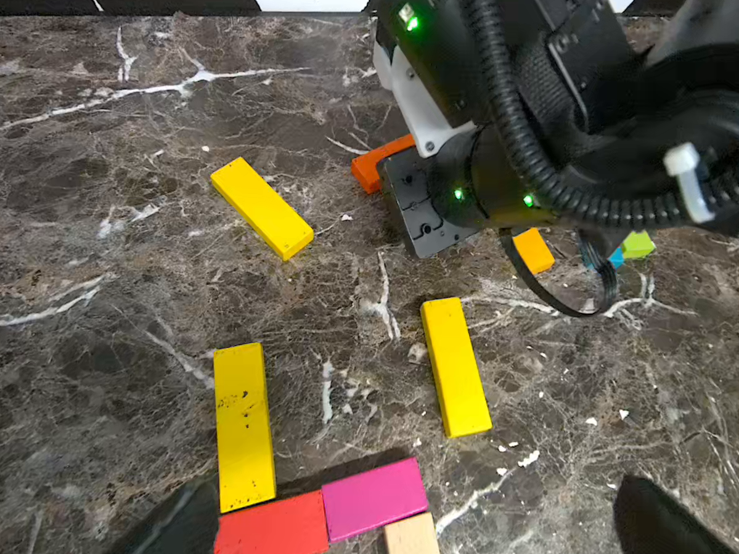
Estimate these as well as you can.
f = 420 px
- Is the yellow bar at (241,389) left or right of the gripper, and by how much?
- Approximately 106 mm to the left.
- Which one's closer to the fingers, the yellow block at (244,189) or the red bar at (273,533)?
- Closer one's the red bar.
- wrist view, fingers at the pink bar at (376,497), up or down?
- Go down.
